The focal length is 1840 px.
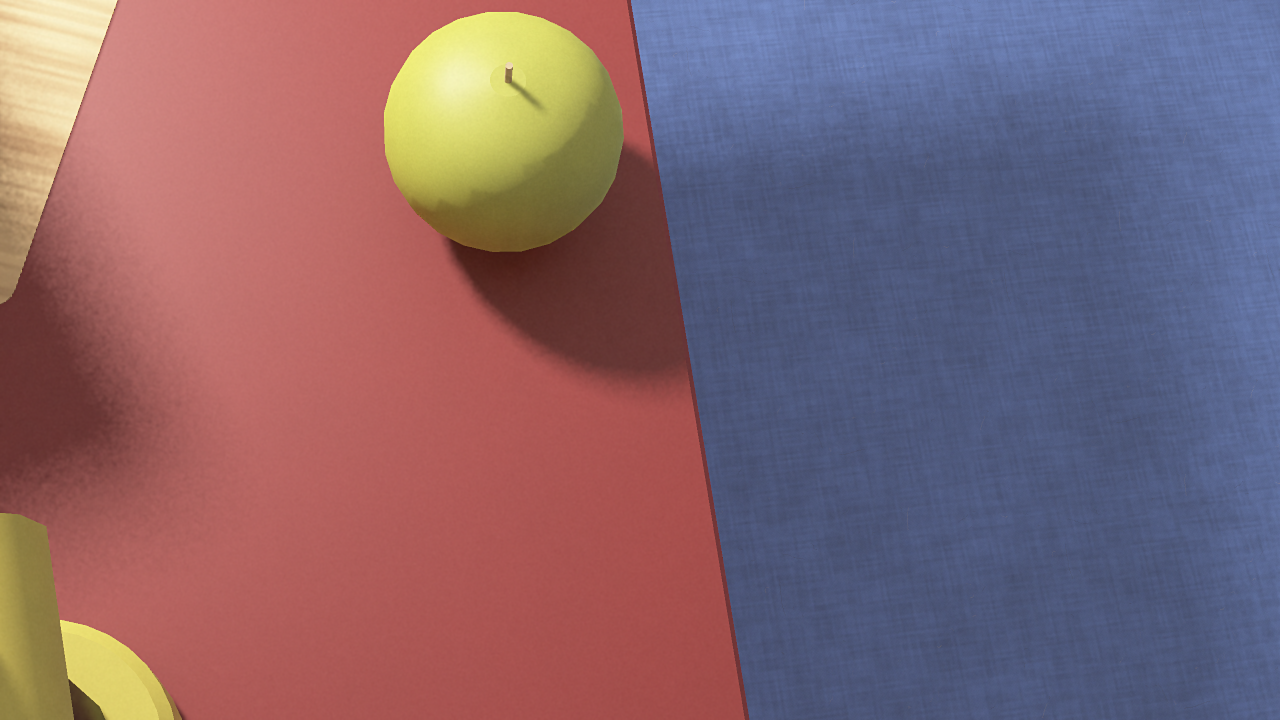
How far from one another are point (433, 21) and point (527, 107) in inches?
4.37

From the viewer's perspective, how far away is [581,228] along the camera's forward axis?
678 mm

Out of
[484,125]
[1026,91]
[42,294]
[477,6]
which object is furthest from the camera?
[1026,91]

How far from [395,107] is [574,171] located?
0.065 m

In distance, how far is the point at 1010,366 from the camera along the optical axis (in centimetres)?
150.6

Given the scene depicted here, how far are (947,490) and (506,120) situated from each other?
36.38 inches

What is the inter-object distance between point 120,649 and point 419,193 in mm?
178

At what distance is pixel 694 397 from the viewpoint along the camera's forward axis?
2.173 ft

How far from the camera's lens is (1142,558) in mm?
1463

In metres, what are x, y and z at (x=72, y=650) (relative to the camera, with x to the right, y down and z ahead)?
(-0.177, 0.091, 0.575)

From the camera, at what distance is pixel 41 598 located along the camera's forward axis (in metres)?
0.451

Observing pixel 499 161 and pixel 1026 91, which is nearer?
pixel 499 161

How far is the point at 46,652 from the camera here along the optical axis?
0.445 meters

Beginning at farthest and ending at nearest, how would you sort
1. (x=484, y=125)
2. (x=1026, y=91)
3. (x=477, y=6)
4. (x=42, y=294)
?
(x=1026, y=91) → (x=477, y=6) → (x=42, y=294) → (x=484, y=125)

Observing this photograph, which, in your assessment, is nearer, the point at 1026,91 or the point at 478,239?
the point at 478,239

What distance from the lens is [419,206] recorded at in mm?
631

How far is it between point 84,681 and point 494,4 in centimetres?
29.5

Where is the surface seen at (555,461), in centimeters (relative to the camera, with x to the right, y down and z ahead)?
(-3.0, 3.6, 64.8)

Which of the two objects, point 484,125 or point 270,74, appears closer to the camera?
point 484,125

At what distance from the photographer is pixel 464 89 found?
1.996 ft

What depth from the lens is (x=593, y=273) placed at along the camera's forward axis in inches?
26.49

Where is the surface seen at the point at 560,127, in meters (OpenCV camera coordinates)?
(-0.026, -0.077, 0.611)

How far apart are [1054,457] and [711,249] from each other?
1.064 ft
